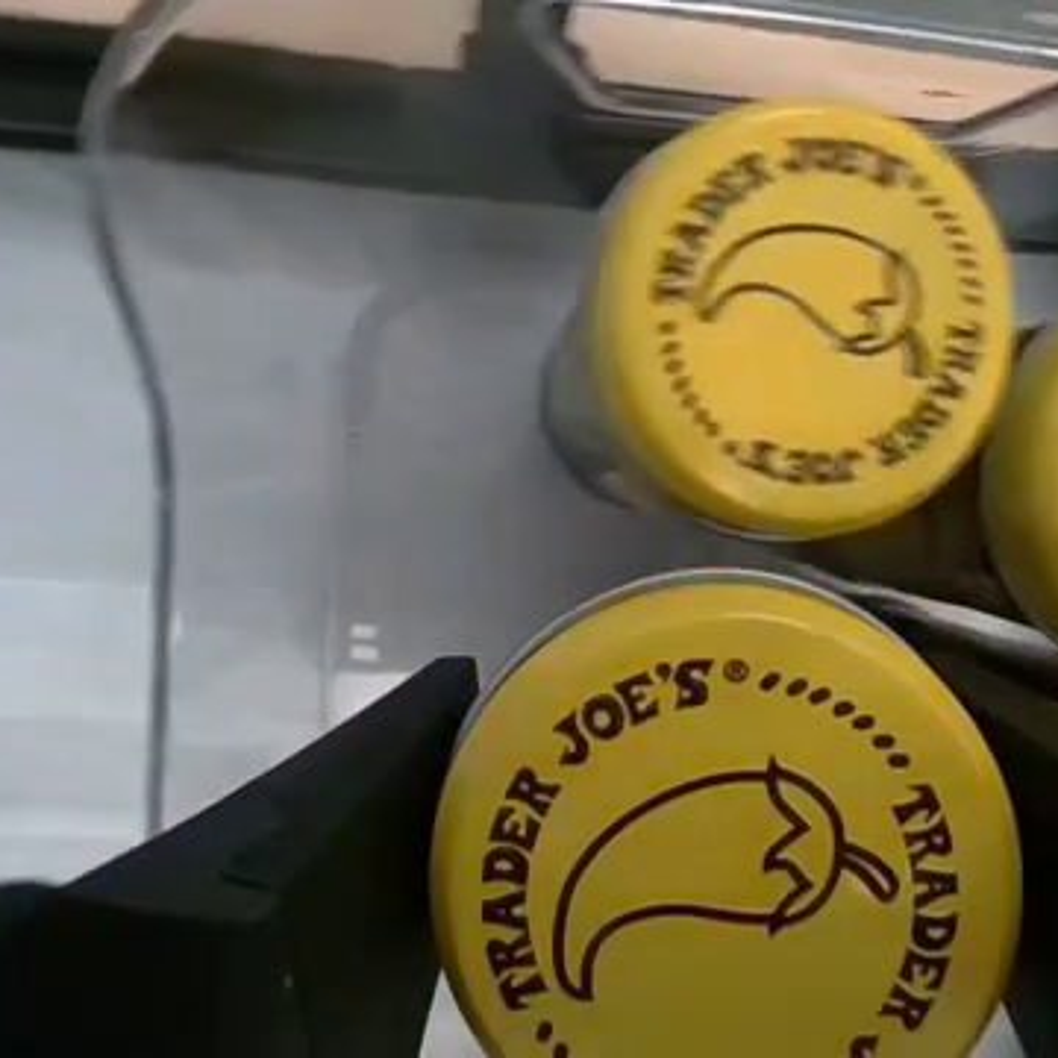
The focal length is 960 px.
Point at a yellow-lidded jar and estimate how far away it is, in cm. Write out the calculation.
Position in the image: (727, 841)
Endpoints: (439, 814), (1009, 814)
Apparent size = 1009 − 439 = 570 px
Physical size ≈ 4.5 cm
Distance from the camera = focal length × physical size / apparent size = 960 × 4.5 / 570 = 7.6 cm
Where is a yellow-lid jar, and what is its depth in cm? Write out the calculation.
Position in the image: (780, 365)
Endpoints: (729, 531), (859, 110)
Apparent size = √((859 − 729)² + (531 − 110)²) = 441 px
Physical size ≈ 5.0 cm
Distance from the camera = focal length × physical size / apparent size = 960 × 5.0 / 441 = 10.9 cm
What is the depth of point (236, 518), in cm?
21.3
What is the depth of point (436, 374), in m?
0.22
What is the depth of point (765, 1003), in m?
0.07
